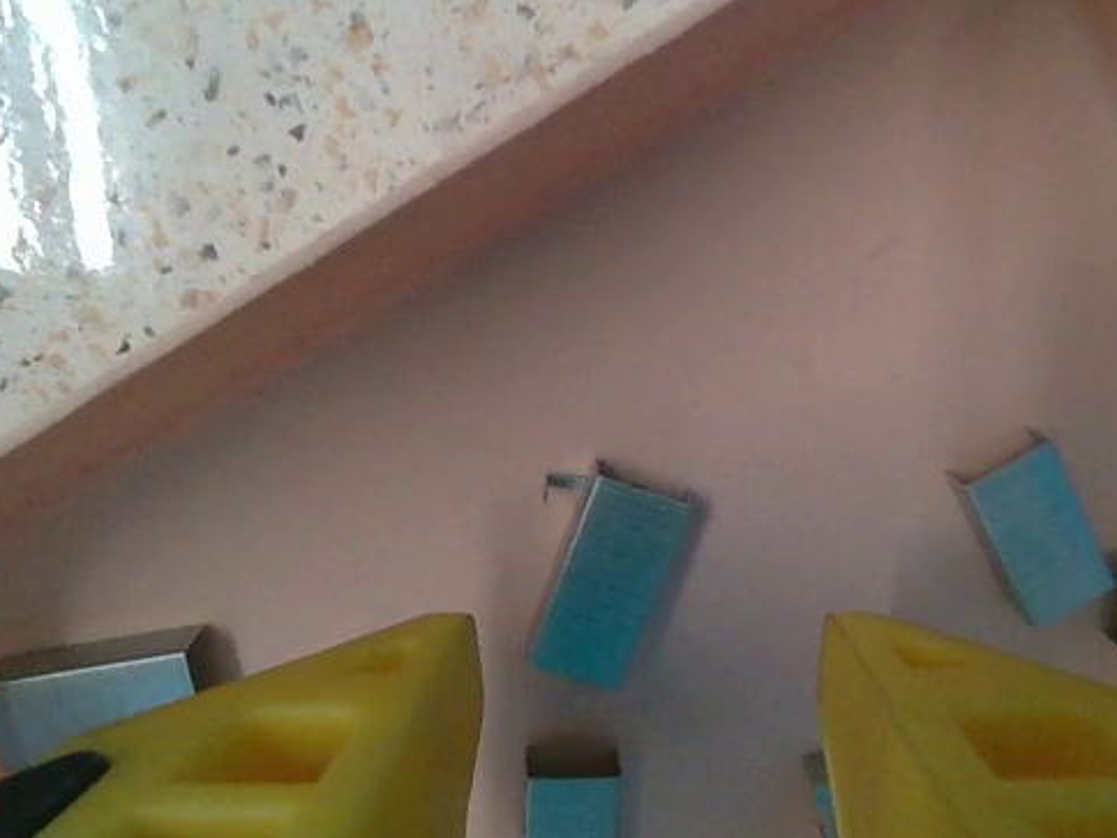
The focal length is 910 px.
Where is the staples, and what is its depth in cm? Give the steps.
Pixel: (615, 578)
Edges: (579, 680), (645, 490)
Apparent size = √((645 − 579)² + (680 − 490)²) = 201 px
Actual size ≈ 2.6 cm
Depth = focal length × actual size ÷ apparent size = 910 × 2.6 ÷ 201 = 11.8 cm
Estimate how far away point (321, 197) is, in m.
0.11
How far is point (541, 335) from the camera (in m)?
0.11
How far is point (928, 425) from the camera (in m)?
0.12
